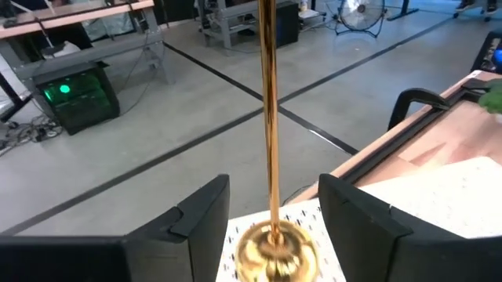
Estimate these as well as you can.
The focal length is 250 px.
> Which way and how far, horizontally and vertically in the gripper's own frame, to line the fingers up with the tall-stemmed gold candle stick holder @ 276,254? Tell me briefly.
You'd move 1 centimeter to the right and 10 centimeters down.
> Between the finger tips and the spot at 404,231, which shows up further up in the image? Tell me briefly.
In the image, the finger tips appear further up.
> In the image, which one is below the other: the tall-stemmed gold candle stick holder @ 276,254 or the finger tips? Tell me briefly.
In the image, the tall-stemmed gold candle stick holder @ 276,254 is below the finger tips.
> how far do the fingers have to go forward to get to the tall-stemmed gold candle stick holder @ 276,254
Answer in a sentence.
In the gripper's forward direction, the gap from the tips to the tall-stemmed gold candle stick holder @ 276,254 measures 7 centimeters.
